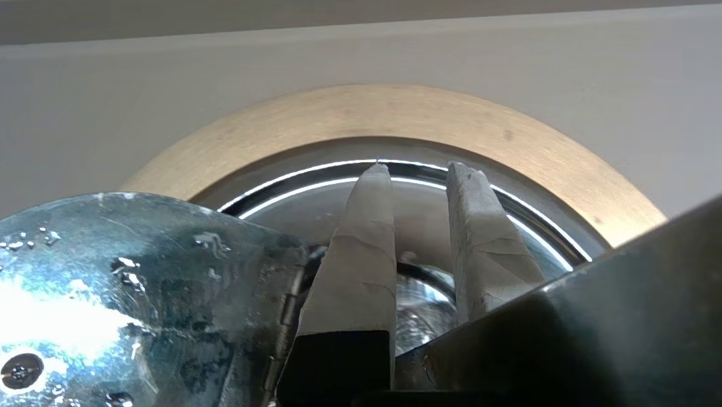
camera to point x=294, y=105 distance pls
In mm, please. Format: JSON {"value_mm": 212}
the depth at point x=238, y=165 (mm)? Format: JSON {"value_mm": 202}
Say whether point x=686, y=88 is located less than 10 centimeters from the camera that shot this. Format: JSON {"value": false}
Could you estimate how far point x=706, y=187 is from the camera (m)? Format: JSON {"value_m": 0.210}
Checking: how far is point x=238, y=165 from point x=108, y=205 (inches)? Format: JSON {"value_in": 2.6}
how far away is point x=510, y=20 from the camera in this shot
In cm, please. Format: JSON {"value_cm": 24.1}
